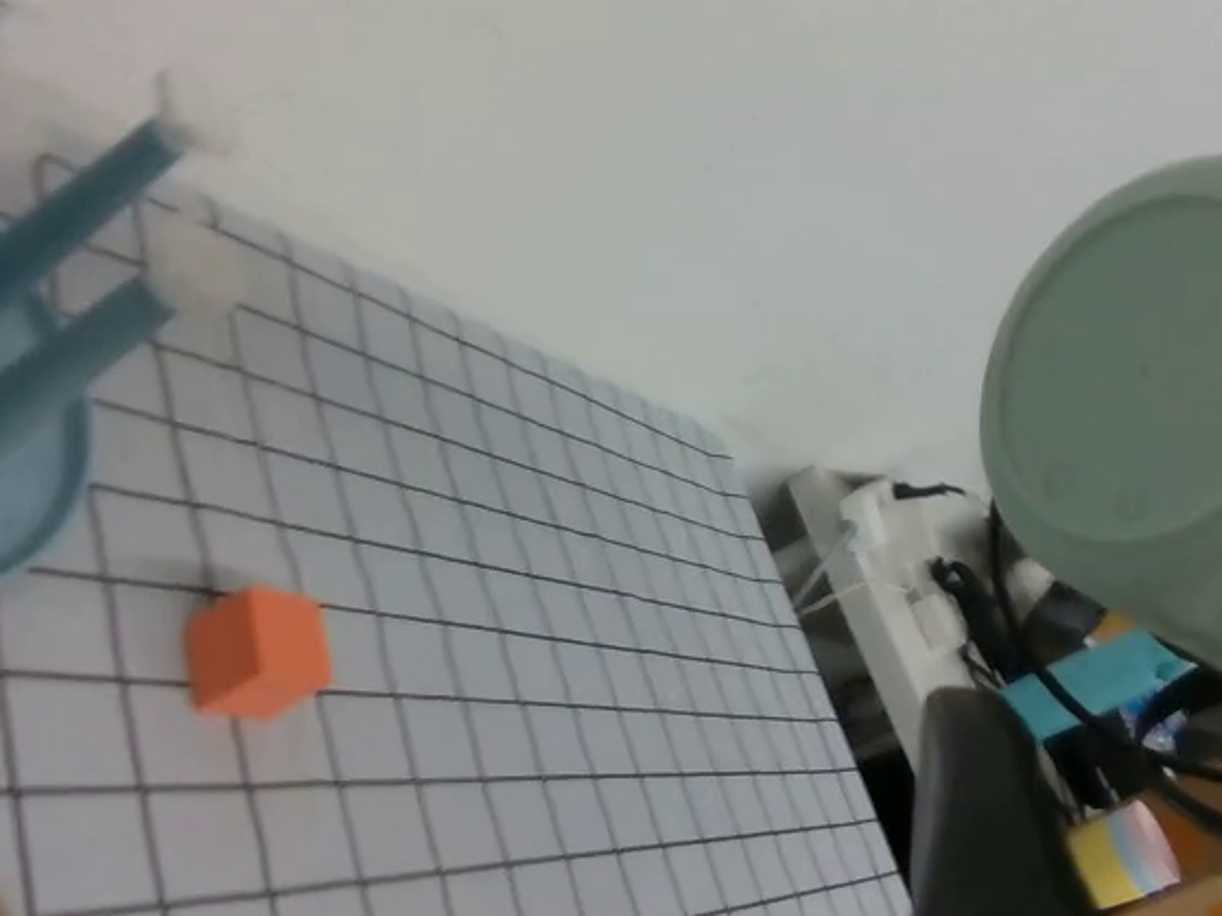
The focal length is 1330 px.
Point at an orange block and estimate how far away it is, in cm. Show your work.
Position in the image: (254, 648)
Endpoints: (248, 589), (267, 717)
Size in the image = sqrt((267 - 248)**2 + (717 - 589)**2) = 129 px
Physical size ~ 5.2 cm
Distance = focal length * physical size / size in the image = 1330 * 5.2 / 129 = 53.6 cm
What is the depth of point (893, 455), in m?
1.215
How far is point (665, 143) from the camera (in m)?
0.750
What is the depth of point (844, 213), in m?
0.865
